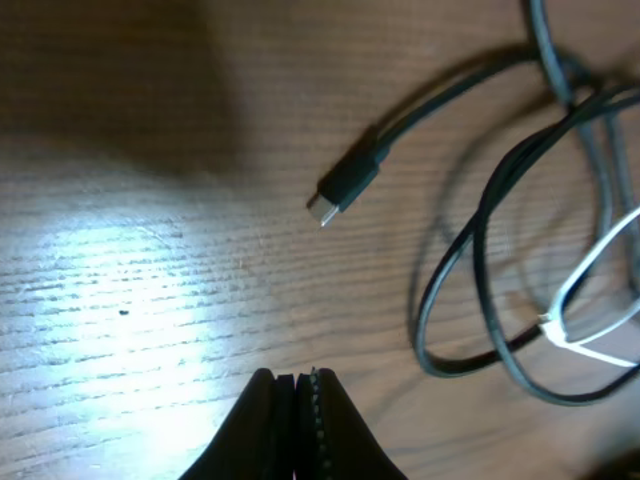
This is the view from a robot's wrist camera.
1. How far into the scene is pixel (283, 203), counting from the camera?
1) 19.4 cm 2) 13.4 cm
2) 13.4 cm
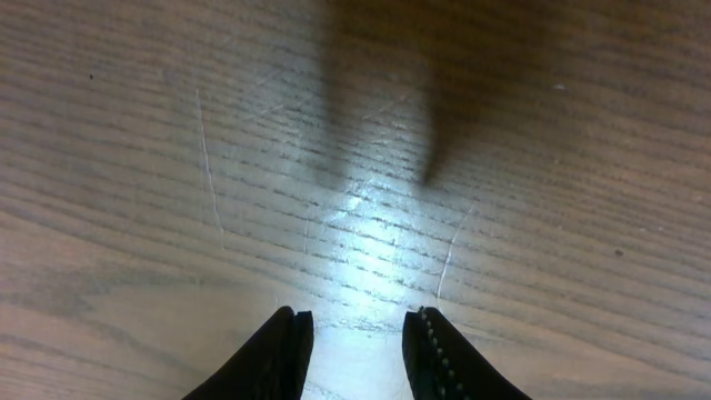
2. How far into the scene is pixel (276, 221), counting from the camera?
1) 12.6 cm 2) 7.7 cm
1) 12.6 cm
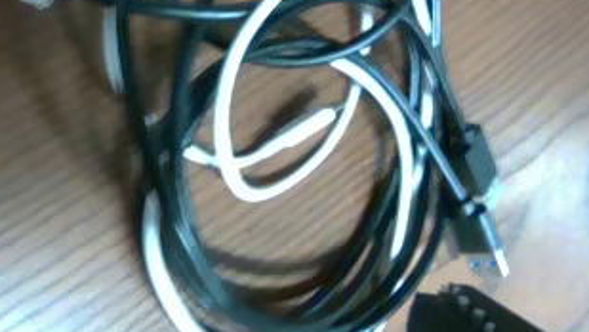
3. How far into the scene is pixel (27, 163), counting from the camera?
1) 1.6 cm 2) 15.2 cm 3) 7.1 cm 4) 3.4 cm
2) 15.2 cm
